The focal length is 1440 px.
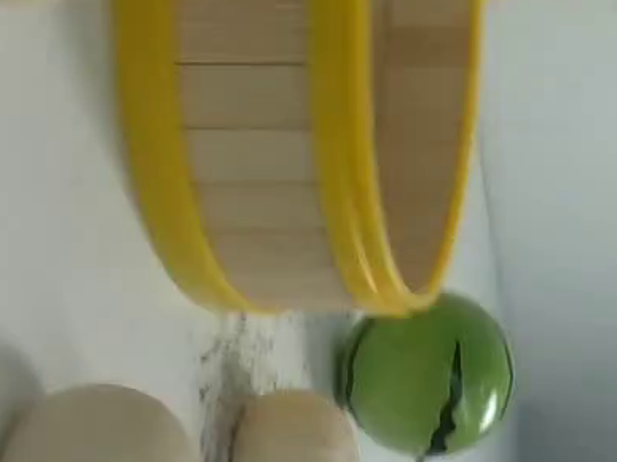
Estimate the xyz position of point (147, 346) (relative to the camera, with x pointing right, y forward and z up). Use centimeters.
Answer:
(-4.8, 44.9, -3.5)

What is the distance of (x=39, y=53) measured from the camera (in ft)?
1.211

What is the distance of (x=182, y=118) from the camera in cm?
40.2

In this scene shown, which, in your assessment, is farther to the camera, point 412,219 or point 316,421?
point 412,219

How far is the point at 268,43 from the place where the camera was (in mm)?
389

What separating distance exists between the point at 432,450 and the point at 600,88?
1.310 ft

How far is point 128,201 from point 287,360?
0.587ft

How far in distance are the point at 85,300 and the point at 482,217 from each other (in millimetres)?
671

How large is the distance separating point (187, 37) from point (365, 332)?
0.867 feet

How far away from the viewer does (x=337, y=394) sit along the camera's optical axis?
662 millimetres

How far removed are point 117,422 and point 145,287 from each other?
0.326 ft

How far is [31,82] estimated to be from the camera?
1.202 feet

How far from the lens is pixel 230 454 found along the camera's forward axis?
0.514 m

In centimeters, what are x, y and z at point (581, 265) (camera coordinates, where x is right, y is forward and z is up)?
(20.5, 107.3, -2.6)

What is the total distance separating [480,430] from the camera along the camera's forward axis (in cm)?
62.5

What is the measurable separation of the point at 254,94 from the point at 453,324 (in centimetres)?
25.5

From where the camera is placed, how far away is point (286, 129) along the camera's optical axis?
0.396 m

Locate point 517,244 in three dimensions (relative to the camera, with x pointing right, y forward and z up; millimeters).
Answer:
(156, 1069, -10)

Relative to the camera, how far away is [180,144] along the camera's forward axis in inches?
15.96
